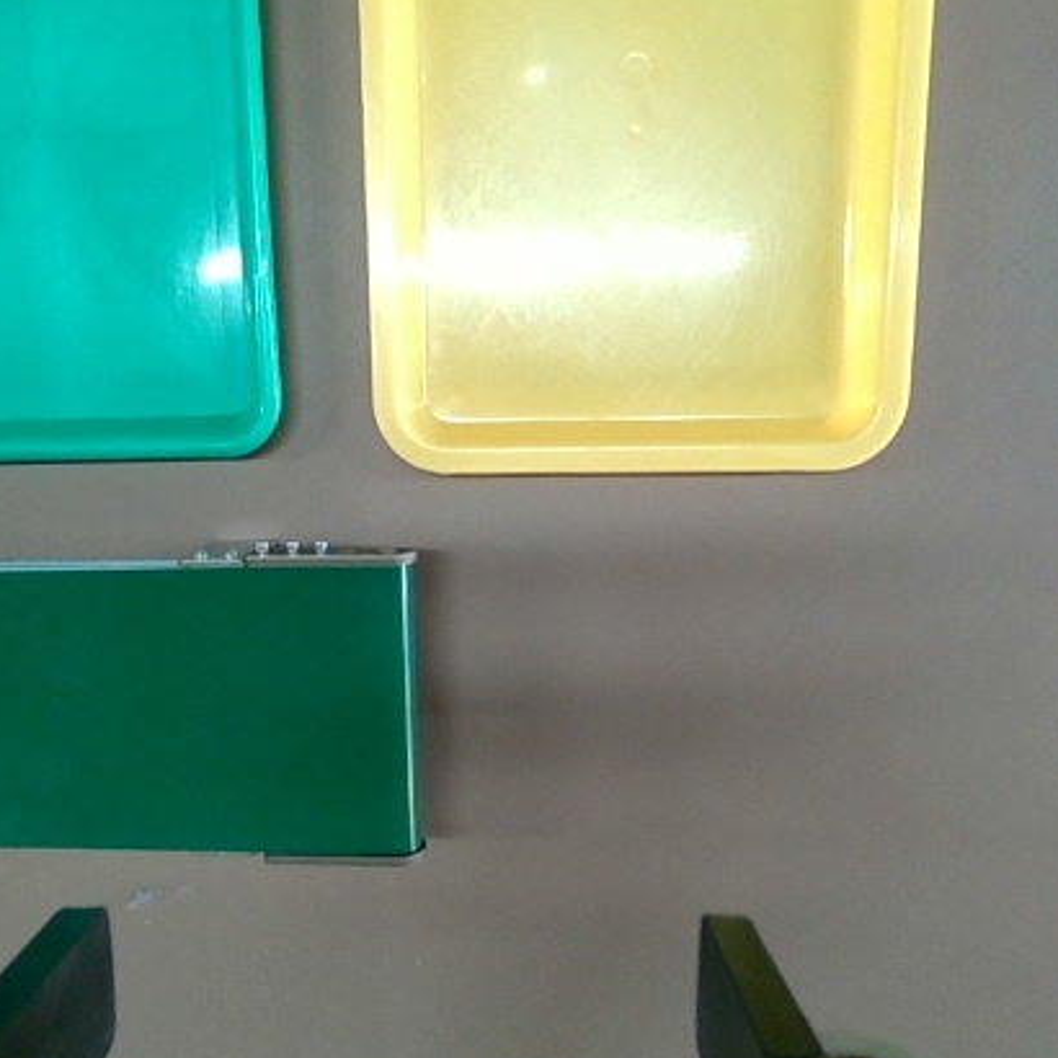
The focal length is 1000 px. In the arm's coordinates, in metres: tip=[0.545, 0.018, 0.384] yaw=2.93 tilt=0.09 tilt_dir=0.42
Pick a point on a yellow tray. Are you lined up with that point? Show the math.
Yellow tray: at (643, 161)
Spot straight below the gripper: (508, 566)
Error right in the image ≈ 0.068 m
Error up in the image ≈ 0.206 m
Image right, in the arm's axes = (cos(yaw), sin(yaw)) = (cos(2.93), sin(2.93)) = (-0.978, 0.210)
Image up, in the arm's axes = (-sin(yaw), cos(yaw)) = (-0.210, -0.978)
Move = error right × image right + error up × image up = 0.068 × (-0.978, 0.210) + 0.206 × (-0.210, -0.978) = (-0.110, -0.187) m
Goal = tip + move = (0.545, 0.018) + (-0.110, -0.187) = (0.435, -0.169) m
Distance to move = √((-0.110)² + (-0.187)²) = 0.217 m
Lined up (within 0.02 m)? 0.217 ≥ 0.02, so no
